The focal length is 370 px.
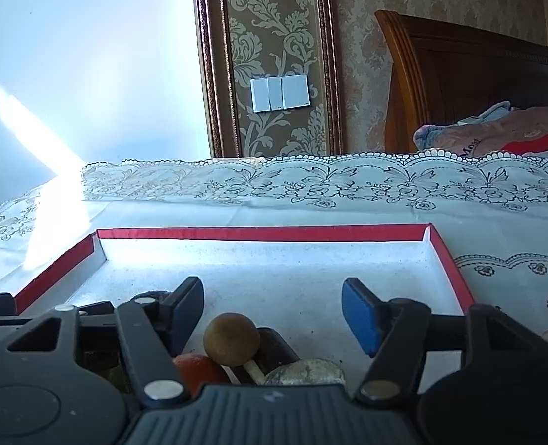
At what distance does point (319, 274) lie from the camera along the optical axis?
300mm

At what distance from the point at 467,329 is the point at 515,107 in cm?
182.6

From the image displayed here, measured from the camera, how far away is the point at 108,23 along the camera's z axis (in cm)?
74.0

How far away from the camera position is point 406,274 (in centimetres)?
28.4

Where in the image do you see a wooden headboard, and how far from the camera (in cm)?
(472, 83), 125.4 cm

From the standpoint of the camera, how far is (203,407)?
0.054 meters

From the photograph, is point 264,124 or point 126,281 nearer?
point 126,281

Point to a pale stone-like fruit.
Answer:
(308,372)

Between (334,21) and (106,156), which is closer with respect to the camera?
(106,156)

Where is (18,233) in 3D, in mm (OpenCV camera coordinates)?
(-360, 23, 432)

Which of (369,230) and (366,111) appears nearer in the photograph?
(369,230)

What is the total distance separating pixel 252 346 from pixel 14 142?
2.900ft

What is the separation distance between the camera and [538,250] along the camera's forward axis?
28.6 centimetres

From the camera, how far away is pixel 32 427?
0.042 meters

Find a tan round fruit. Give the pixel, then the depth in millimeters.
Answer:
(231, 339), 173 millimeters

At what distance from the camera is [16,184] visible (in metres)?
0.772

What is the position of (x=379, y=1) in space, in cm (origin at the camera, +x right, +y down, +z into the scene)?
(36.8, -75.5, 107.2)

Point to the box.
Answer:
(264, 233)

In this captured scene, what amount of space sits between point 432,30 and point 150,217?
124.0cm

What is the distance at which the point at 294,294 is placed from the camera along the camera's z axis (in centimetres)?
27.8

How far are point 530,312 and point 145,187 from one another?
548mm
